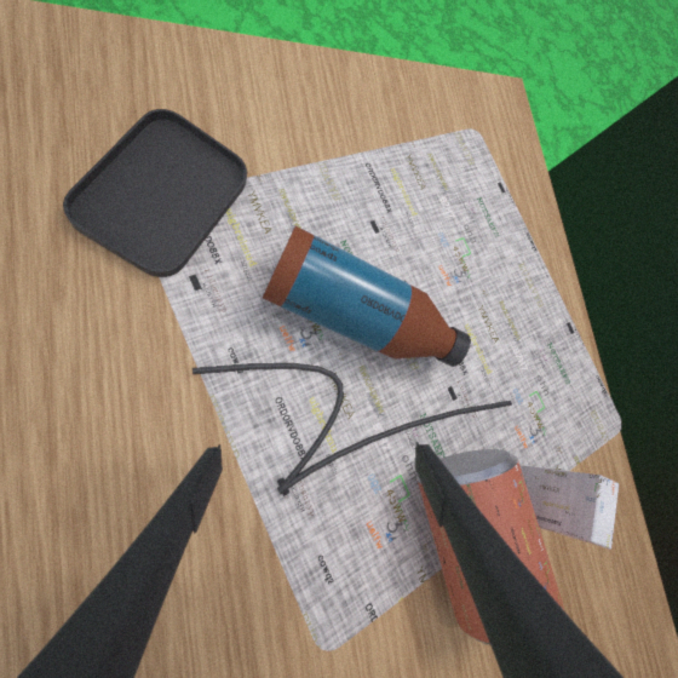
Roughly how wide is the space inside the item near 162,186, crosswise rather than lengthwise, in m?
0.083
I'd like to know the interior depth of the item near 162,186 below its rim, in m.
0.009
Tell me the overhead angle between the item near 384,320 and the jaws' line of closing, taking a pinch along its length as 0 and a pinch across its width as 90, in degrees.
21
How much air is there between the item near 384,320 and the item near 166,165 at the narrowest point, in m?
0.053
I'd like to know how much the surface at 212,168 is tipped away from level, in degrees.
0
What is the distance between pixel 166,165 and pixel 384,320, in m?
0.206
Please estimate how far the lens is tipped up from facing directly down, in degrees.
22
